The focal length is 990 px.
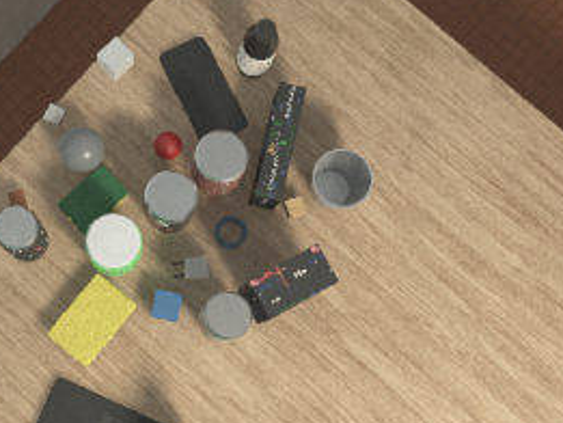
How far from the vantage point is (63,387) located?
137.8 centimetres

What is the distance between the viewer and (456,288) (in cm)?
149.6

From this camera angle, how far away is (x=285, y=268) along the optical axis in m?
1.316

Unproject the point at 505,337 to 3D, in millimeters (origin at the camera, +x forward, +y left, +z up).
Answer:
(1495, -320, -183)

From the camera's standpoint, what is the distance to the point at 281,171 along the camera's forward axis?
1.397 m

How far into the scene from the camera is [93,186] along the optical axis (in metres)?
1.414

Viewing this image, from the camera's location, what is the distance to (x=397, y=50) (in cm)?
154.1

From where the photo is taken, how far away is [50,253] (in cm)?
141.6

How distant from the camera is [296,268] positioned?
1.318 meters

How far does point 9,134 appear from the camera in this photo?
2032 millimetres
